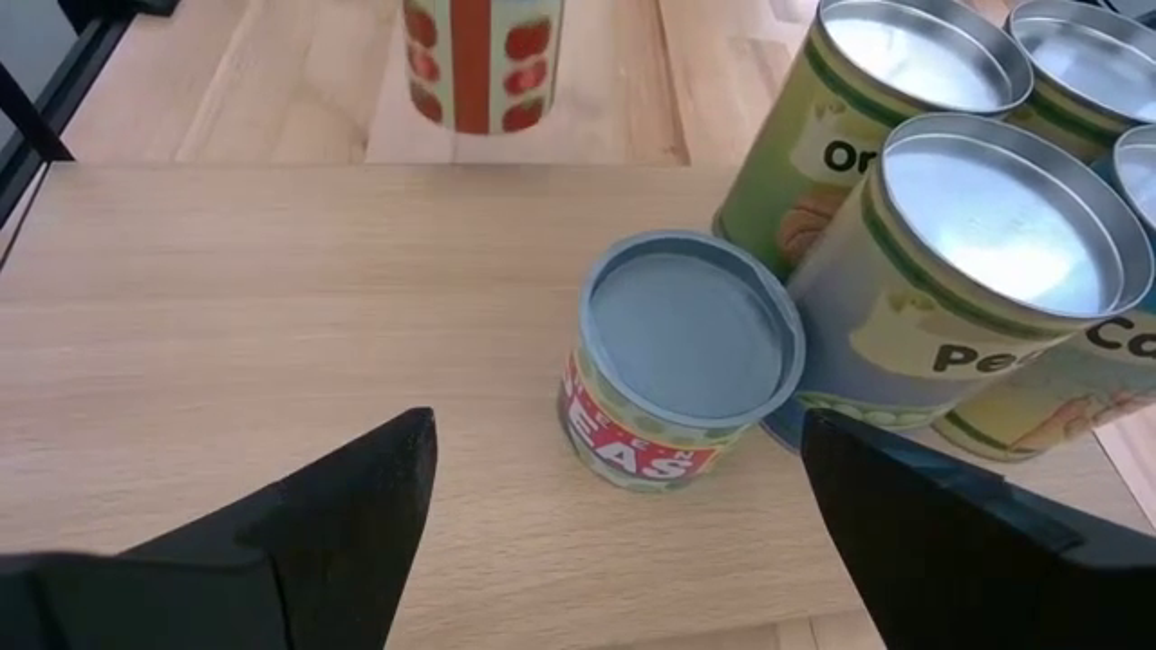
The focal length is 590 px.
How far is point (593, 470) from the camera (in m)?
0.194
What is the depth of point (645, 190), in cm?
27.0
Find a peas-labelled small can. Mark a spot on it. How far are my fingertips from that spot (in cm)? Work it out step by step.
Where the fingertips would meet: pixel (630, 428), depth ≈ 10.9 cm
Peas-labelled small can: pixel (965, 268), depth ≈ 12.8 cm
Forward = object depth - fingertip depth = 12.8 - 10.9 = 1.9 cm
Right of the fingertips ≈ 7.6 cm
Down from the fingertips ≈ -3.2 cm
Total distance = √(forward² + right² + down²) = √(1.9² + 7.6² + (-3.2)²) = 8.5 cm
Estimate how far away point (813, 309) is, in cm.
17.0
